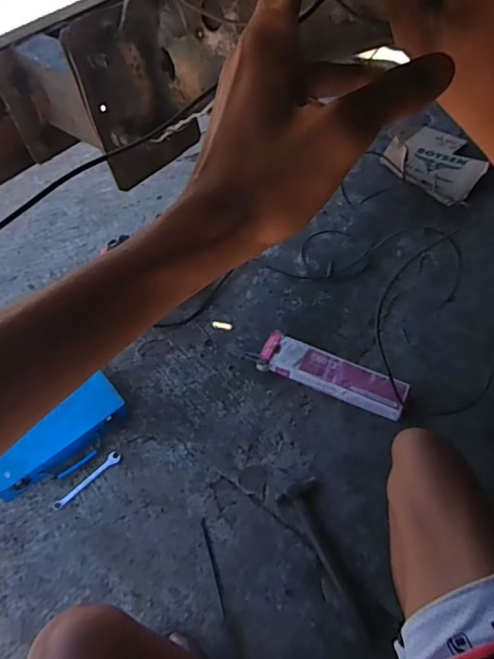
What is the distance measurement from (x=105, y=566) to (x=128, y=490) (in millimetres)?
139

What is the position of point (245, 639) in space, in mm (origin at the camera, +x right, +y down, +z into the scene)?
(-3, 498, 775)

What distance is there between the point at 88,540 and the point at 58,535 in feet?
0.193

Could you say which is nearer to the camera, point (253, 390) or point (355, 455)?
point (355, 455)

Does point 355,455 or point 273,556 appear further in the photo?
point 355,455

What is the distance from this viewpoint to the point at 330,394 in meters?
1.027

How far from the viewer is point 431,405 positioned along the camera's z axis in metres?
1.027

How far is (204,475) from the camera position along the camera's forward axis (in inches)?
37.66

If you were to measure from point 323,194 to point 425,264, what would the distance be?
3.735ft

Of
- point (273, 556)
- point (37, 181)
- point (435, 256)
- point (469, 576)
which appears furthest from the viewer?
point (37, 181)

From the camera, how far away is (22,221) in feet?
4.726

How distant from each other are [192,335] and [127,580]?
20.93 inches

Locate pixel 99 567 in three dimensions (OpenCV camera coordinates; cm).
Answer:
(-26.4, 42.6, 86.1)

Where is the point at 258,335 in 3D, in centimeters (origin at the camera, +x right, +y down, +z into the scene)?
(2.7, 1.4, 114.1)

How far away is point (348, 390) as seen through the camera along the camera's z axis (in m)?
1.012

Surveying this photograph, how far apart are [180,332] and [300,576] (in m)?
0.590

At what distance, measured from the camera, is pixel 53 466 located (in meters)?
0.967

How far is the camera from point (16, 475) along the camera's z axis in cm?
93.3

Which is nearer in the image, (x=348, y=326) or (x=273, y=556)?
(x=273, y=556)

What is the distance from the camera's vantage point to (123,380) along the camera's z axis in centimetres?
109.0

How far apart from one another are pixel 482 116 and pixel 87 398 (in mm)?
934

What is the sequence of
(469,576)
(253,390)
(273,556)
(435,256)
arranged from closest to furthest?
(469,576) → (273,556) → (253,390) → (435,256)

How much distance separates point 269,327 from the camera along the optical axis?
114.9 centimetres
